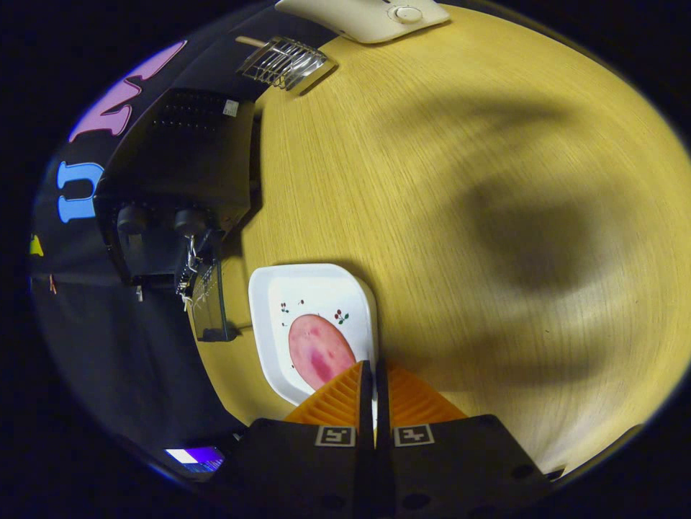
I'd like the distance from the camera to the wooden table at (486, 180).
10.7 cm

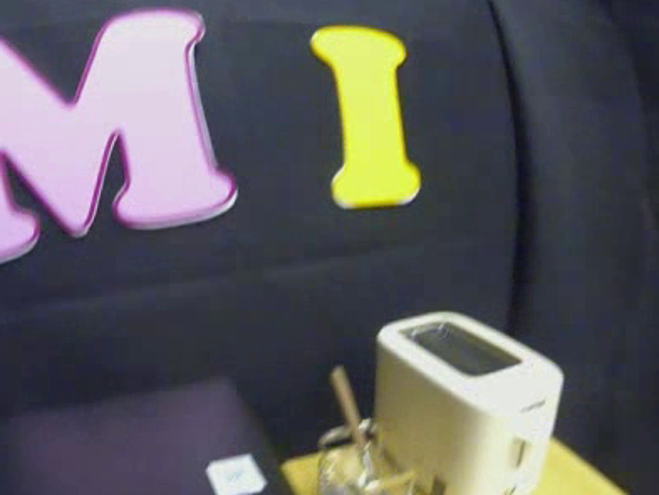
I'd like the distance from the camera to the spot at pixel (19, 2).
55.9 cm

